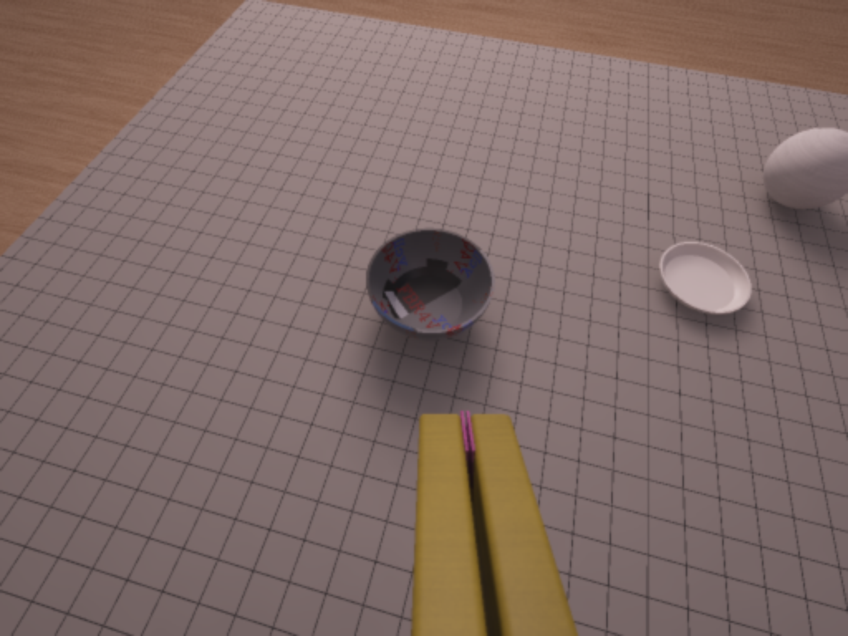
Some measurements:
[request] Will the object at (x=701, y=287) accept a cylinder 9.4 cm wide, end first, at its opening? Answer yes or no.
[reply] No.
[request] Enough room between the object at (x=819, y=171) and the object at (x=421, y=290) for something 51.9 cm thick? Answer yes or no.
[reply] No.
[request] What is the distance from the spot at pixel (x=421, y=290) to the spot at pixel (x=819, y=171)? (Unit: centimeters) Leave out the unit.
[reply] 33.6
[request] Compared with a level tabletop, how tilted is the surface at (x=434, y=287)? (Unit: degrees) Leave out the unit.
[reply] 0
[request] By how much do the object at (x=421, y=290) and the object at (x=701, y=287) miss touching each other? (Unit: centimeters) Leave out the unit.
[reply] 14.3
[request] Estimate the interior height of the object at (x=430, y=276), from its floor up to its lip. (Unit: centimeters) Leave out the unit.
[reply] 3.3
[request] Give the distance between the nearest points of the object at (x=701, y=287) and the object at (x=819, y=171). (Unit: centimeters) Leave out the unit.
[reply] 8.4
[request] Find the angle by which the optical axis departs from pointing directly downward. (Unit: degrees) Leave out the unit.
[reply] 31
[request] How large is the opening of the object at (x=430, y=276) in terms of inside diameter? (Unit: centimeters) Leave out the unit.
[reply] 8.6
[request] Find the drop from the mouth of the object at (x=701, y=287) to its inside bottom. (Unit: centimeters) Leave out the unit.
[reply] 0.8
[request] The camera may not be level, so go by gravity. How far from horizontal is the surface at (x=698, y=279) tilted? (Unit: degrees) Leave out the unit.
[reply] 0
